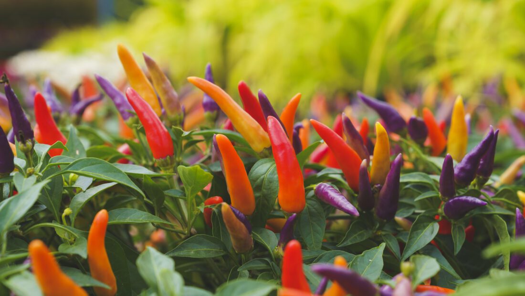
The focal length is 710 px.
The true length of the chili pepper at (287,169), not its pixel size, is 4.9 centimetres.
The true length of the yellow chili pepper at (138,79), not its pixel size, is 4.8 centimetres.
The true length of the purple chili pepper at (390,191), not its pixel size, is 3.5 centimetres.
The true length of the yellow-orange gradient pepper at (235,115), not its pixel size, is 5.6 centimetres.
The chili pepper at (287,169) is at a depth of 36.0 centimetres.
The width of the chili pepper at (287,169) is 1.2 centimetres.
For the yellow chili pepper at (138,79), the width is 1.1 centimetres.
